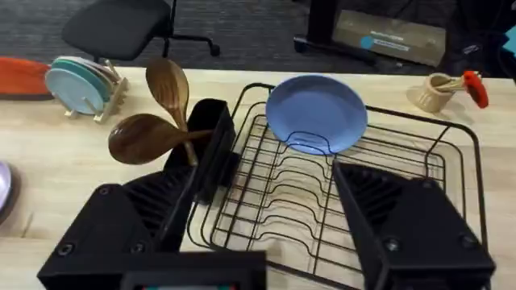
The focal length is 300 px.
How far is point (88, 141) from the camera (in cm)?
61.7
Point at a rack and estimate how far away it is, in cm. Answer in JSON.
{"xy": [275, 213], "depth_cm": 52.2}
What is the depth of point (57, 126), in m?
0.640
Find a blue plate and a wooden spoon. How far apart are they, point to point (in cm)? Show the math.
Blue plate: pixel (316, 112), depth ≈ 53.0 cm
Wooden spoon: pixel (143, 136), depth ≈ 35.8 cm
Difference in the image plane ≈ 24.6 cm
Depth difference = 53.0 − 35.8 = 17.2 cm
Total distance = √(difference in the image plane² + depth difference²) = √(24.6² + 17.2²) = 30.0 cm
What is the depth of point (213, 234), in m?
0.508
